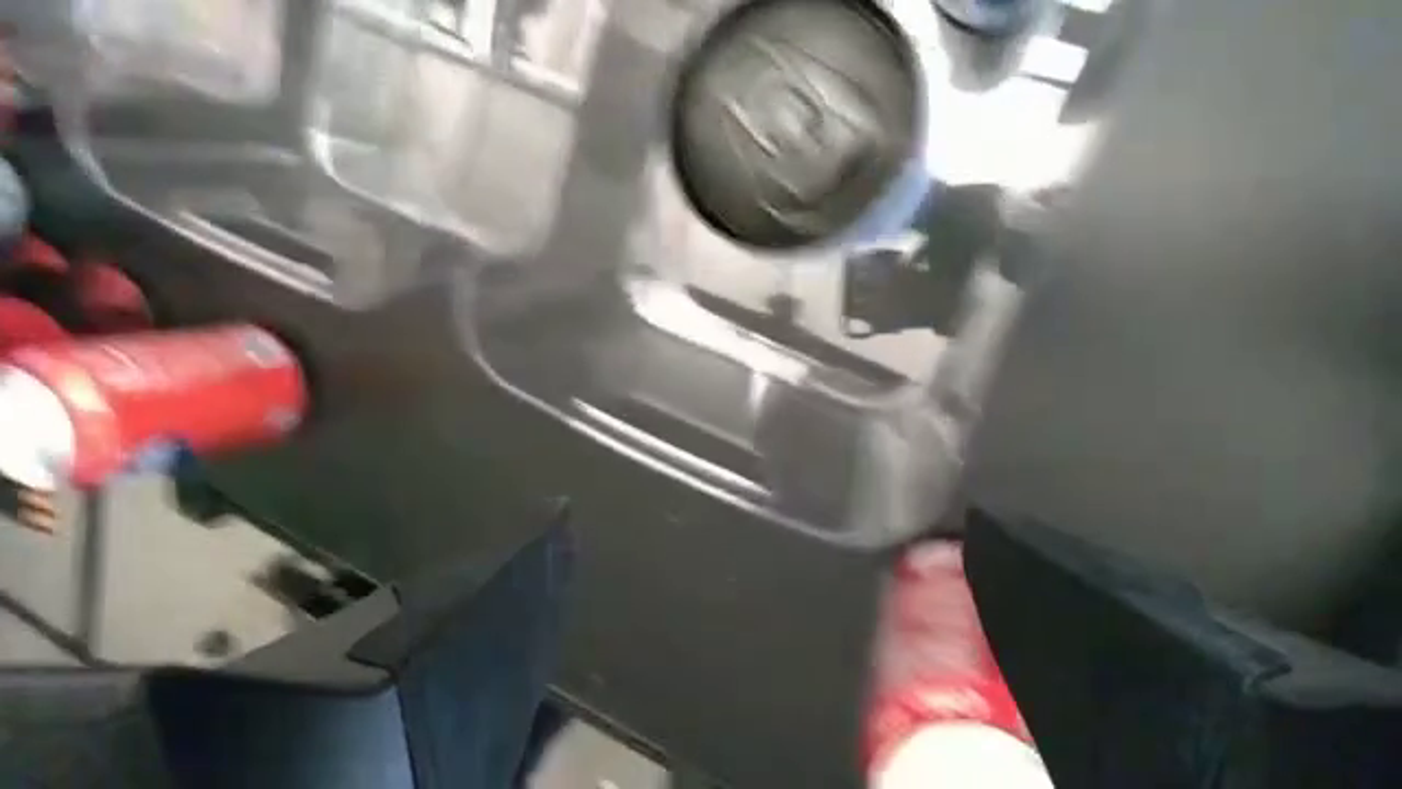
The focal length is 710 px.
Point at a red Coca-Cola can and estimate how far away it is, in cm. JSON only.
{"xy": [123, 402], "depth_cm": 31.7}
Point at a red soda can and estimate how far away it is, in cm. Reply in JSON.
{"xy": [947, 730], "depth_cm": 20.4}
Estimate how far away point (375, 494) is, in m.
0.419
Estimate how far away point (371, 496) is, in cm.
42.1
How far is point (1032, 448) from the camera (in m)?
0.291
